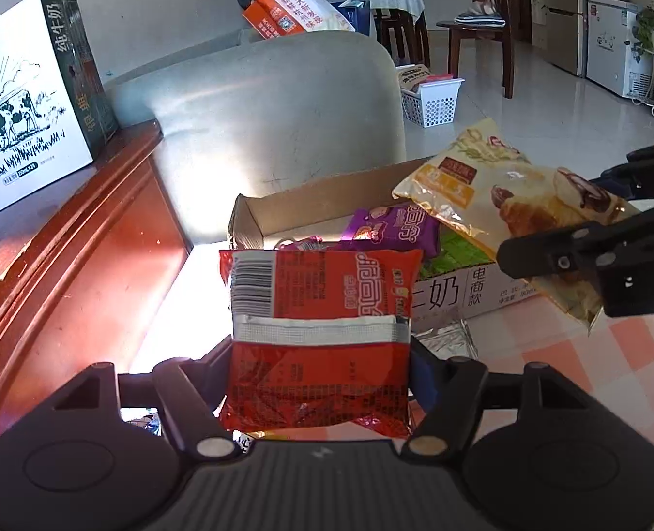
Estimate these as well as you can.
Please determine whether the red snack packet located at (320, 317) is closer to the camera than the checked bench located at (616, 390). yes
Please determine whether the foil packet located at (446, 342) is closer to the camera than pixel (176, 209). yes
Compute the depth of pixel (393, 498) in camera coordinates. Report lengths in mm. 48 mm.
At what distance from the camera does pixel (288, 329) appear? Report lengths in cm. Around 13.0 cm.
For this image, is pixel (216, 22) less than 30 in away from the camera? no
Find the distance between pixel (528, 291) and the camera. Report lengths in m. Pixel (528, 291) sits about 0.298 m away.
